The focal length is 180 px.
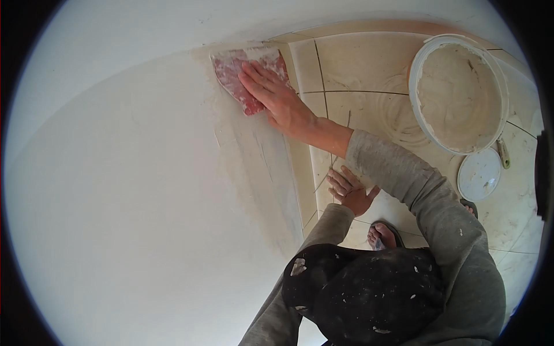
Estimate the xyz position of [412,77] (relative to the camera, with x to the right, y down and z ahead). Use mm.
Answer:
(169, -122, 147)

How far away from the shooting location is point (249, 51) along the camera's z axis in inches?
10.67

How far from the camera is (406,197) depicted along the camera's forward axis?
0.759 ft

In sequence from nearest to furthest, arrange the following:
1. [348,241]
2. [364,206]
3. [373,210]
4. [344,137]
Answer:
[344,137]
[364,206]
[373,210]
[348,241]

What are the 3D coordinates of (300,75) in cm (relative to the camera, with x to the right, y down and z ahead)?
(6.0, -24.9, 39.1)

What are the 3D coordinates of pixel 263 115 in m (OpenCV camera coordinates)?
(-0.027, -0.120, 0.340)

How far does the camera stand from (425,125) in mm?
160

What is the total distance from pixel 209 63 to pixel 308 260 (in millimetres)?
336

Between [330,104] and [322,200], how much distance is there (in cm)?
31.7

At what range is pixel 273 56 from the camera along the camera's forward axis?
31.2 cm

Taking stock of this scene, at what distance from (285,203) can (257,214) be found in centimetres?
10.7

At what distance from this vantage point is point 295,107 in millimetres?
279

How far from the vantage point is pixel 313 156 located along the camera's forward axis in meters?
0.52

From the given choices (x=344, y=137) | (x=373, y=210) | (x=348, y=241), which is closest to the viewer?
(x=344, y=137)

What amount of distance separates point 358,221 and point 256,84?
508mm

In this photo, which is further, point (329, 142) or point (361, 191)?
point (361, 191)

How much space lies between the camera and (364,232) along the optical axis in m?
0.53

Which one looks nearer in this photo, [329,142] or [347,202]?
[329,142]

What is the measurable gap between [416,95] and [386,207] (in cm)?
38.4

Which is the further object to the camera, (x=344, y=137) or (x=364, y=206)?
(x=364, y=206)

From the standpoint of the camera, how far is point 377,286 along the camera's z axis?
0.390 feet

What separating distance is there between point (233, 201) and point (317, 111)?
29.7cm

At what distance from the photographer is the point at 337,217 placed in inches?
15.06
